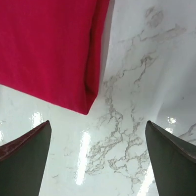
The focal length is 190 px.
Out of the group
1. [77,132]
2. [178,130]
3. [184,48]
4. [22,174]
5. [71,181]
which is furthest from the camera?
[71,181]

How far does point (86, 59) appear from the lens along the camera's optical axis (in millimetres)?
154

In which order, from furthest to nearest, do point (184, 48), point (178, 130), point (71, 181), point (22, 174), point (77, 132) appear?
point (71, 181)
point (77, 132)
point (178, 130)
point (184, 48)
point (22, 174)

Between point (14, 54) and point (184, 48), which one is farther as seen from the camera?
point (14, 54)

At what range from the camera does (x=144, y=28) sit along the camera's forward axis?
0.137m

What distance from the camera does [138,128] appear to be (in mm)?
171

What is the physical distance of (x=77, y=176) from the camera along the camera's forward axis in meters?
0.228

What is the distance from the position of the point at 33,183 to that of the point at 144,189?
0.129 metres

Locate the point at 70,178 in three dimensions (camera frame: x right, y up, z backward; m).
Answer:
(-0.034, -0.098, -0.235)

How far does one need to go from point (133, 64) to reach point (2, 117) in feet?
0.575

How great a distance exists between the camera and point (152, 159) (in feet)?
0.431

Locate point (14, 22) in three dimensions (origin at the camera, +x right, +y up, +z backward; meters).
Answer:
(-0.071, 0.064, -0.164)

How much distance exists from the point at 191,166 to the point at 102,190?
17.1 cm

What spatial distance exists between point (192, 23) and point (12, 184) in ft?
0.453

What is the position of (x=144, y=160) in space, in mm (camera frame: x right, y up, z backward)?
(44, -60, -183)

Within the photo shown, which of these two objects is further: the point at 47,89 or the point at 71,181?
the point at 71,181

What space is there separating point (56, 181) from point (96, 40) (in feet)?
0.622

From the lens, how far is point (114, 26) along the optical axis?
0.474 ft

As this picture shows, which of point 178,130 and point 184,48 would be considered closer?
point 184,48

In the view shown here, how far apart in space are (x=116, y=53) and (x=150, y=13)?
0.037m

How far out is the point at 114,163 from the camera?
0.651ft

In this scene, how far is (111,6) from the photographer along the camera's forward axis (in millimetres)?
139

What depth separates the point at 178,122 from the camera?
15.6 cm
